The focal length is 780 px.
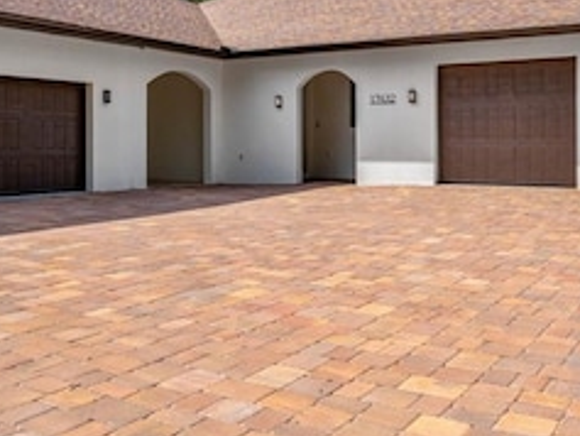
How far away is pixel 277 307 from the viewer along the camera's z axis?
15.4 ft

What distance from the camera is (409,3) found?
1522 cm

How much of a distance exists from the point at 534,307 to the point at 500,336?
75 centimetres

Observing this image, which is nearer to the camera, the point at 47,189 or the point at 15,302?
the point at 15,302

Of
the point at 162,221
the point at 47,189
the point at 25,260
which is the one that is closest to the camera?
the point at 25,260

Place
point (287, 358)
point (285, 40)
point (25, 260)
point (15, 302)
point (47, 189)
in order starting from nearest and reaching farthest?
point (287, 358) → point (15, 302) → point (25, 260) → point (47, 189) → point (285, 40)

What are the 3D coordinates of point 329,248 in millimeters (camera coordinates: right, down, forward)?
(341, 267, 6963)

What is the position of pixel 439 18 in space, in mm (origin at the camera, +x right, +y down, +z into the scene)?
(2668, -3590, 14027)

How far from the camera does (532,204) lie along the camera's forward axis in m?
10.6

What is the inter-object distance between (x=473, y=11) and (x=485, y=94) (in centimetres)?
156

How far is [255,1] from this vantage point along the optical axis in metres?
18.5

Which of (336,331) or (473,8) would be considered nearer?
(336,331)

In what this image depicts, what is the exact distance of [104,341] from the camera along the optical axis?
392cm

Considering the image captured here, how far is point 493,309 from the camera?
4620 millimetres

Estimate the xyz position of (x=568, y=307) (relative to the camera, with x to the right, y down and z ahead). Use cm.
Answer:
(165, 53, 469)

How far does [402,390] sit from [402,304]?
1552 mm

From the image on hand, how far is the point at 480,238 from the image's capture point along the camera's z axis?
24.5ft

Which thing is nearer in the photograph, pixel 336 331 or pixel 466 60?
pixel 336 331

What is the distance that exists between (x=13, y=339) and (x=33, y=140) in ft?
29.5

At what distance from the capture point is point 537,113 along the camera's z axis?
43.4 ft

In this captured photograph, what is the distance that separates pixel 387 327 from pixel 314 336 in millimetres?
447

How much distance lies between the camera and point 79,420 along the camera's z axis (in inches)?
113

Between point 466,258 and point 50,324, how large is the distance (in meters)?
3.48
